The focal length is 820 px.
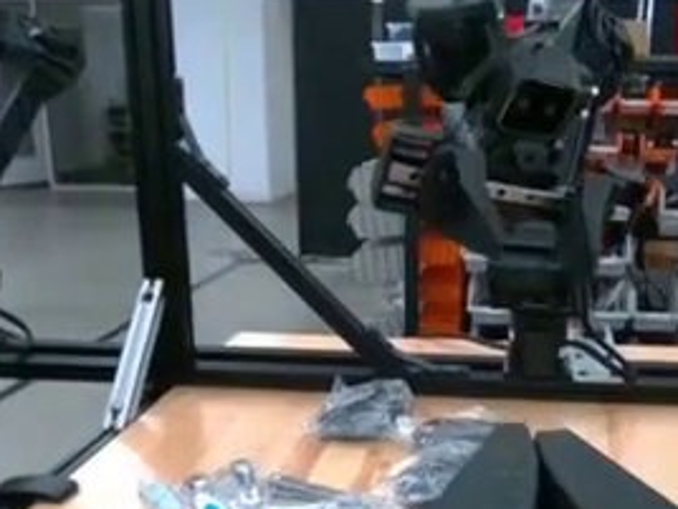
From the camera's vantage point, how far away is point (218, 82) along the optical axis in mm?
5435

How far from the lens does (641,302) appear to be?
7.540ft

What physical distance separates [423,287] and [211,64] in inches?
126.68

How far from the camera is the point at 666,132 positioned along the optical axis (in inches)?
85.45

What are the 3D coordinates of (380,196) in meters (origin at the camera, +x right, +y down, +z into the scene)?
(0.028, -0.036, 0.524)

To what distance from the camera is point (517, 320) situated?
76.2 centimetres

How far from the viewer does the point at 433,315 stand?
2688mm

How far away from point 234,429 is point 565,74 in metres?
0.413

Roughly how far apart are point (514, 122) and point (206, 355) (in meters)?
0.461

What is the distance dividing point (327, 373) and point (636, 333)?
5.596 ft

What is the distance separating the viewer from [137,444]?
694 millimetres

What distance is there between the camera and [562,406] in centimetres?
73.1

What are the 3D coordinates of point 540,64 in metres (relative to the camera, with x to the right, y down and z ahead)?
(0.127, -0.118, 0.508)

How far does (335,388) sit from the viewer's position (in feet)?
2.582

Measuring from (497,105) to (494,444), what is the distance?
47.2 cm

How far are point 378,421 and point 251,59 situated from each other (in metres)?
4.908

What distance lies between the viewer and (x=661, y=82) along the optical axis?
2191mm

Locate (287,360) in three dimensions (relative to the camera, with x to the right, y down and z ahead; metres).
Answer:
(-0.050, 0.110, 0.846)

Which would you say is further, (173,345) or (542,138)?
(173,345)

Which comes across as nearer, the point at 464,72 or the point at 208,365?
the point at 464,72
